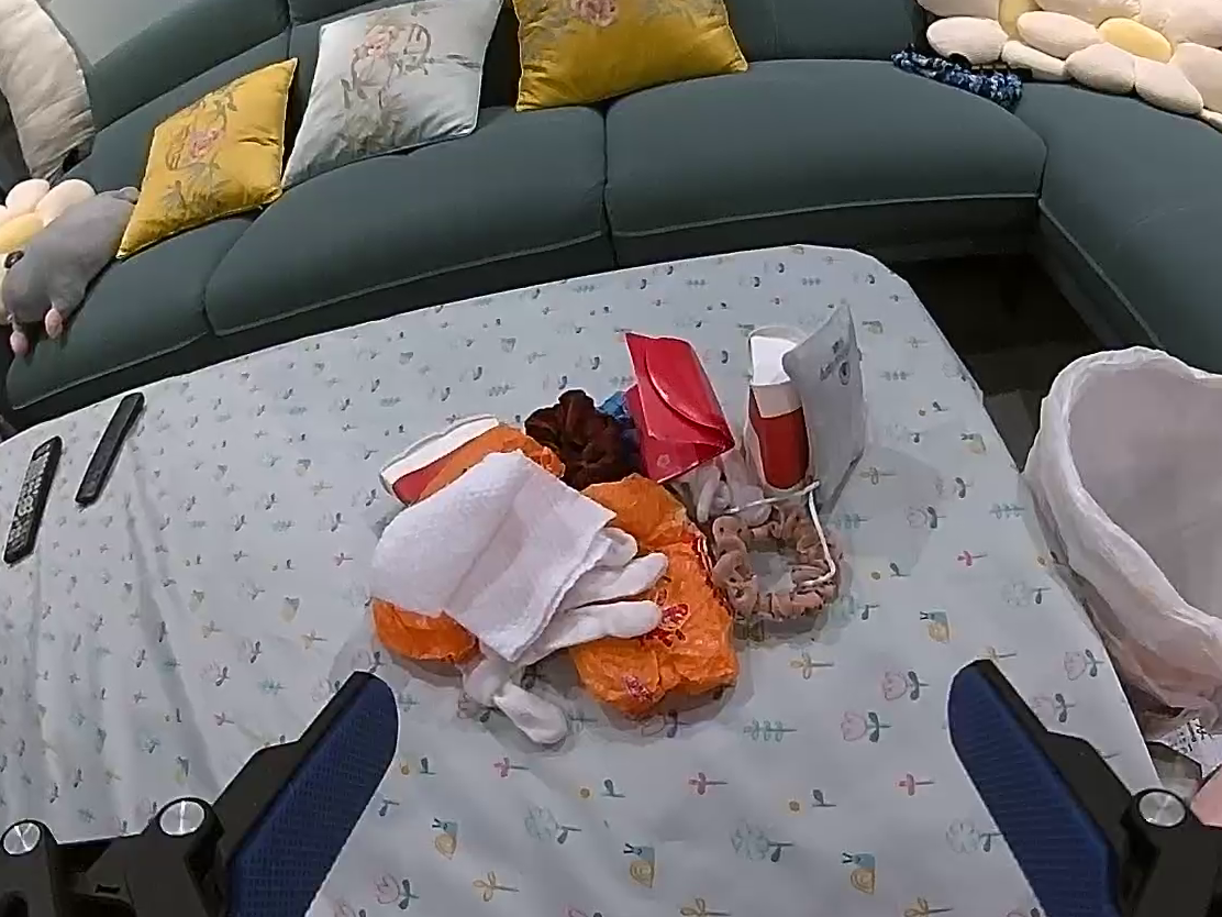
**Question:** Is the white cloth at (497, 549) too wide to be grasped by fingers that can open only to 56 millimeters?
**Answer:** Yes.

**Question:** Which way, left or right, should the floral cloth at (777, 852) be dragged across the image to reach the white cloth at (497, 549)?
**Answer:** left

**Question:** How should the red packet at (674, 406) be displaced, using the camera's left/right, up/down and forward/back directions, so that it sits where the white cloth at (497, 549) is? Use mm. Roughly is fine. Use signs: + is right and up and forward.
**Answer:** (-89, -74, -34)

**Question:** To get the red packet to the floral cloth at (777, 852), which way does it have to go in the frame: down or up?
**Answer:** down

